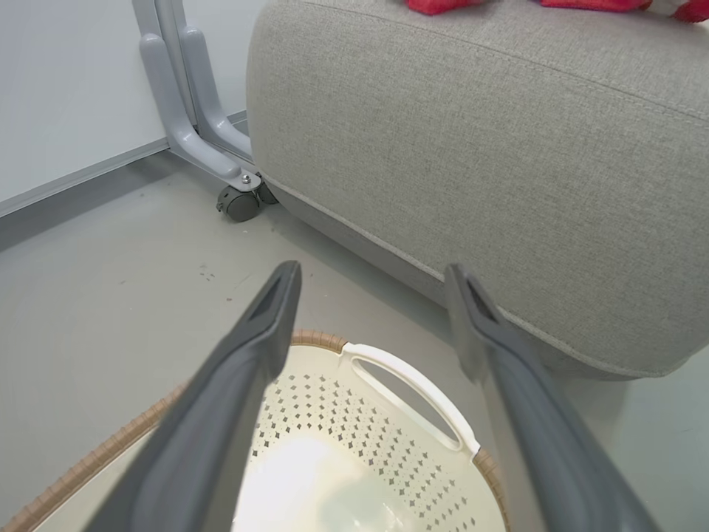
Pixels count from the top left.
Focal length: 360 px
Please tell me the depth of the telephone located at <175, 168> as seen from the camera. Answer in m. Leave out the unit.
no telephone visible
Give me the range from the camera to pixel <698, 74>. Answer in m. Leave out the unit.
0.227
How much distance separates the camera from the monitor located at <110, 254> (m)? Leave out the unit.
not in this picture
